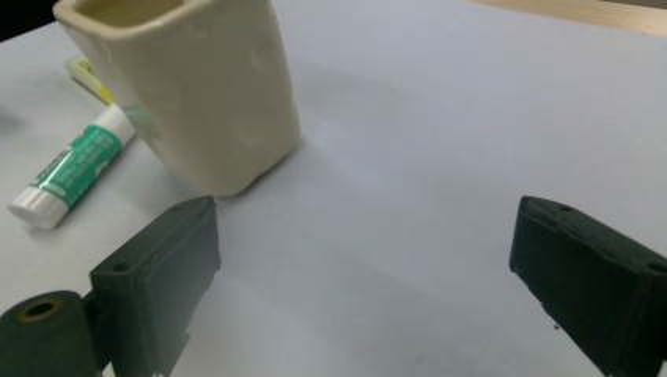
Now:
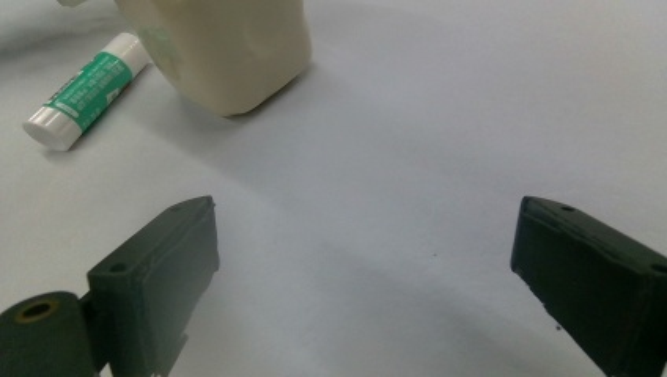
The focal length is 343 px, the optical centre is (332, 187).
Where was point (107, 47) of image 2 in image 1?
[97, 119]
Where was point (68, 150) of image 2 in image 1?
[53, 227]
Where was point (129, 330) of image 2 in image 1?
on the gripper
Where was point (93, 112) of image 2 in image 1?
[81, 187]
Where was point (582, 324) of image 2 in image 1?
on the gripper
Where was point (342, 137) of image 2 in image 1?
[329, 222]
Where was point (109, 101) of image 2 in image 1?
[97, 174]
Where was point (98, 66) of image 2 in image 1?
[87, 141]
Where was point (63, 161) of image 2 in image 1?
[48, 239]
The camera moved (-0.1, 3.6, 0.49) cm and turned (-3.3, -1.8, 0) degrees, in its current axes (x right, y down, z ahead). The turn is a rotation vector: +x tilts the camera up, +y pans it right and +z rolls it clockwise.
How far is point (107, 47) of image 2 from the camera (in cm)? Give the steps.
Match in image 1: (97, 119)
Lens distortion: small
Corrected for the turn = (97, 119) rotated by (3.3, 1.8, 0) degrees = (110, 100)
Shift in y = 100 - 47 = 53 px
Pixels from centre = 100 - 187 = -87 px
Depth = (focal length * move down - pixels from centre * move ahead) / shift = (343 * 3.6 - (-87) * 0.49) / 53 = (1234.8 - (-42.63)) / 53 = 1277.43 / 53 = 24.1 cm
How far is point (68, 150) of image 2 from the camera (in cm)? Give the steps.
Match in image 1: (53, 227)
Lens distortion: small
Corrected for the turn = (53, 227) rotated by (3.3, 1.8, 0) degrees = (72, 206)
Shift in y = 206 - 150 = 56 px
Pixels from centre = 206 - 187 = 19 px
Depth = (focal length * move down - pixels from centre * move ahead) / shift = (343 * 3.6 - 19 * 0.49) / 56 = (1234.8 - 9.31) / 56 = 1225.49 / 56 = 21.9 cm
